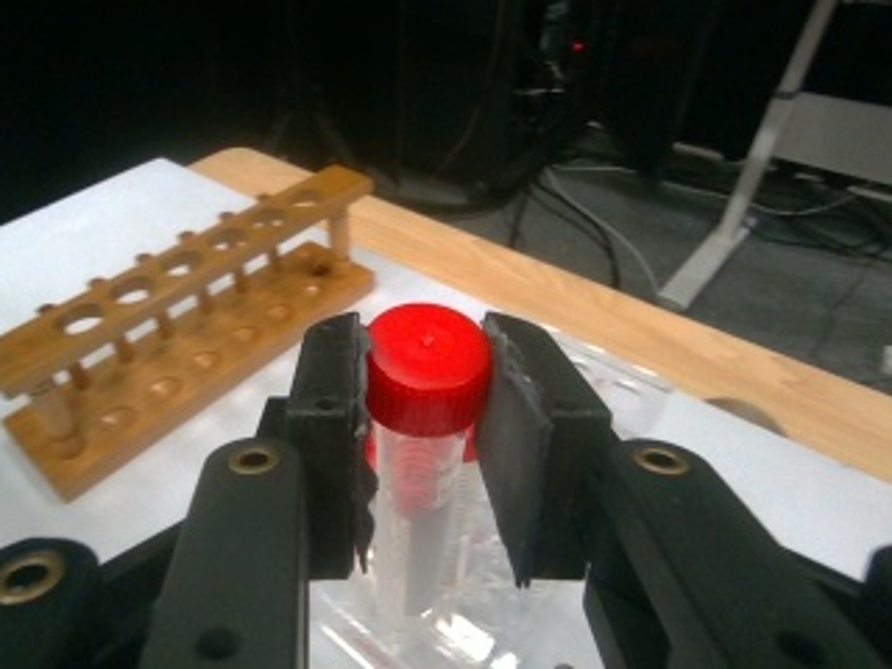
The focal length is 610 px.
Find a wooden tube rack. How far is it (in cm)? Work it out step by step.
Pixel: (126, 355)
Edges: (9, 433), (346, 209)
Span in pixels = √((346 − 9)² + (433 − 209)²) = 405 px
True span ≈ 23.3 cm
Distance = focal length × true span ÷ span in pixels = 610 × 23.3 ÷ 405 = 35.1 cm
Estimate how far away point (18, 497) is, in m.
0.313
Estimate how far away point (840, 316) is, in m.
1.350
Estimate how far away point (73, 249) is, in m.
0.489
